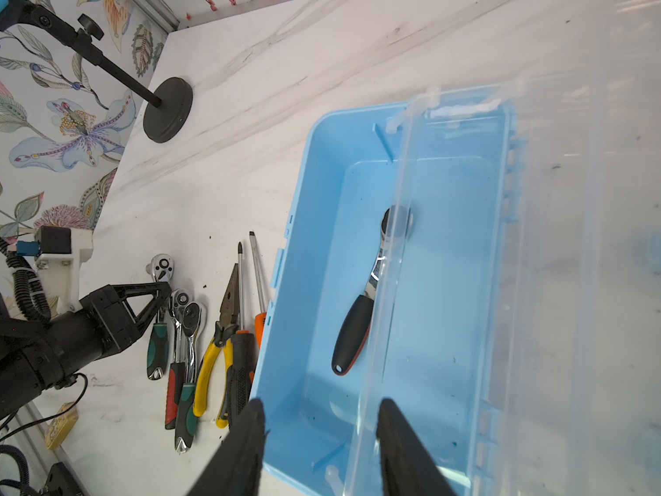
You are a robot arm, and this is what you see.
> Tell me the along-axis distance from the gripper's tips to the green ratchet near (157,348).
Approx. 0.228 m.
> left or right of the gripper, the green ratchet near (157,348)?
Left.
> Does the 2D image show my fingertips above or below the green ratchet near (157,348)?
Below.
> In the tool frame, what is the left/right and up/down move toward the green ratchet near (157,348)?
Left 0.204 m, down 0.190 m.
